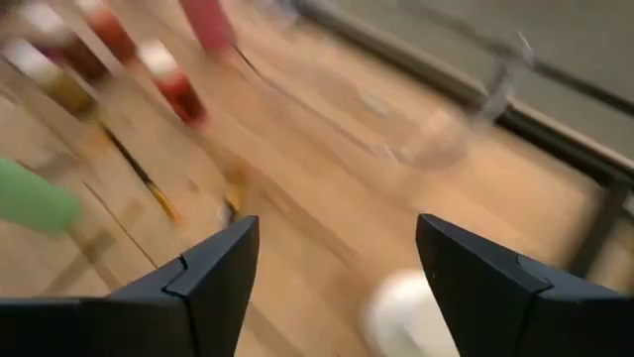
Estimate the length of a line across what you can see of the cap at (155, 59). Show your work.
Real size ≈ 2.5 cm
Opposite edges: (147, 66), (167, 50)
Size in pixels = sqrt((167 - 147)^2 + (66 - 50)^2) = 26 px
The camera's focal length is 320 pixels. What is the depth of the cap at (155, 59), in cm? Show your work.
Depth = focal length * real size / size in pixels = 320 * 2.5 / 26 = 30.8 cm
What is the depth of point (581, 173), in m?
0.33
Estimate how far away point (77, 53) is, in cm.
39.7
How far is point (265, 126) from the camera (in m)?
0.39
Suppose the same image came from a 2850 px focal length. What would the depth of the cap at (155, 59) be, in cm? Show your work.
Depth = focal length * real size / size in pixels = 2850 * 2.5 / 26 = 274.0 cm
